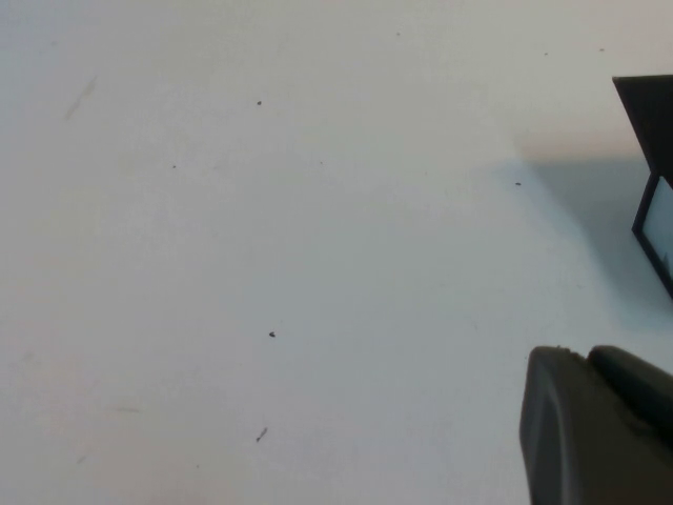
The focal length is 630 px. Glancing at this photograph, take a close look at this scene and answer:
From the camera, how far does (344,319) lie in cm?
31.9

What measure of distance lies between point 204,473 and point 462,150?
25.5cm

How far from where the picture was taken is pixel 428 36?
1.720 ft

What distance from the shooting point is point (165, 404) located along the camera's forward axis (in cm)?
29.4

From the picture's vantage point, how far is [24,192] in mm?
424

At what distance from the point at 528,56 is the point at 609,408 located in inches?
17.80

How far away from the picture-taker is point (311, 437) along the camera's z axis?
27.4 centimetres

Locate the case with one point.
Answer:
[652, 159]

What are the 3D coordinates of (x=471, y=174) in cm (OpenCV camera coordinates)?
(8.6, -5.4, 39.2)

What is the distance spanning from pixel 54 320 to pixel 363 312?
164mm

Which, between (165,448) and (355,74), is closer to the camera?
(165,448)

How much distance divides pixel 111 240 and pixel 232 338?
114mm

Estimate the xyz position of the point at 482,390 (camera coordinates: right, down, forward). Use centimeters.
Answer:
(6.6, 5.8, 28.2)

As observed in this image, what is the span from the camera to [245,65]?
51.7 centimetres

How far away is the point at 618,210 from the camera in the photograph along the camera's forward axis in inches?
14.00

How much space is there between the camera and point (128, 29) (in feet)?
1.931

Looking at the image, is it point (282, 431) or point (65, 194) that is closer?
point (282, 431)

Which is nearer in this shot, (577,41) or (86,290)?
(86,290)
